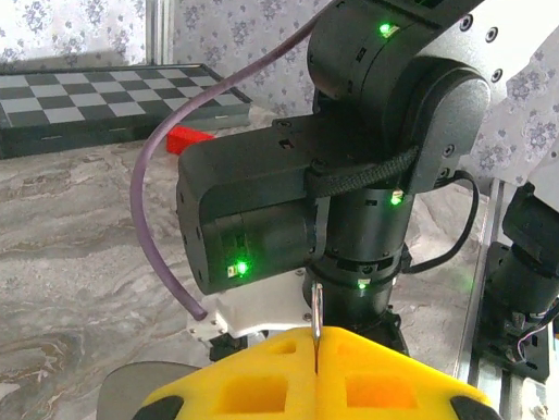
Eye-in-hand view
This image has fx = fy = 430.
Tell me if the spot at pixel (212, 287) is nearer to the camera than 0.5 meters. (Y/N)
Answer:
Y
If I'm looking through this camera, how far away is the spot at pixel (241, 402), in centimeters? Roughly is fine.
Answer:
7 centimeters
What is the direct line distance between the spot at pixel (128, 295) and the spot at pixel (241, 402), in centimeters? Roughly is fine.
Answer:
35 centimeters
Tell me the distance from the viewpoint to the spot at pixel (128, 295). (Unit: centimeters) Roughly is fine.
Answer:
39 centimeters
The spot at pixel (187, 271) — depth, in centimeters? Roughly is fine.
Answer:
43 centimeters
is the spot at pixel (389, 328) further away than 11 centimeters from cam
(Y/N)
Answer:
Y
